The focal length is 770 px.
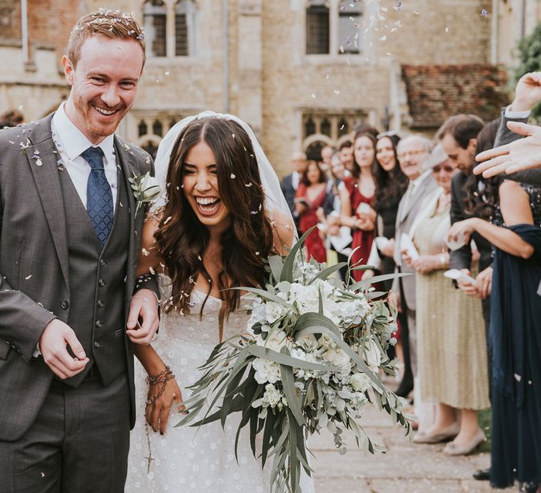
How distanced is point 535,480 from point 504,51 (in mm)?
17537

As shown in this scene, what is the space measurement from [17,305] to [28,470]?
0.51m

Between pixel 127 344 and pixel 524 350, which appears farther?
pixel 524 350

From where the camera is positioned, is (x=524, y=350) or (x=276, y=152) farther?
(x=276, y=152)

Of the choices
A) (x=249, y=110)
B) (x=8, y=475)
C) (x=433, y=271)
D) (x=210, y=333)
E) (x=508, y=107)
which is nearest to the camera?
(x=8, y=475)

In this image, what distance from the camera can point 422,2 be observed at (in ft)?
67.7

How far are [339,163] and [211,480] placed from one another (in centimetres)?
794

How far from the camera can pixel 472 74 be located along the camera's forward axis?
19061mm

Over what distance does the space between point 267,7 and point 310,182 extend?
38.4ft

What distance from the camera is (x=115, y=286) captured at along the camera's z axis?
251 centimetres

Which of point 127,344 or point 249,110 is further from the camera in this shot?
point 249,110

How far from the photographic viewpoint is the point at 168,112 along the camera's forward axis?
68.6 ft

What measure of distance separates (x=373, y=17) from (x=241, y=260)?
1.10 metres

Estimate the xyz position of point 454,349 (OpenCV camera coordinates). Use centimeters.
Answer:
(134, 75, 562)

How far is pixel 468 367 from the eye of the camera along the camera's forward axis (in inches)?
220

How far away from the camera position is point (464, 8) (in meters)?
20.8

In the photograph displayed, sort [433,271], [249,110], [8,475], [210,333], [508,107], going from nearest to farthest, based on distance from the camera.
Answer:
[8,475] < [210,333] < [508,107] < [433,271] < [249,110]

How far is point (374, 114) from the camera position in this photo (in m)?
21.1

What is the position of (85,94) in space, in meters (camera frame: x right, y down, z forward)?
(-0.56, -0.46, 2.36)

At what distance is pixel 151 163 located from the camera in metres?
2.85

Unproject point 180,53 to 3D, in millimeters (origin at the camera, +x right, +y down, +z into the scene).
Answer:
(-2480, -5355, 21469)

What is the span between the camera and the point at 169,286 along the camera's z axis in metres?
2.98

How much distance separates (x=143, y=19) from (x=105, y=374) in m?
20.5
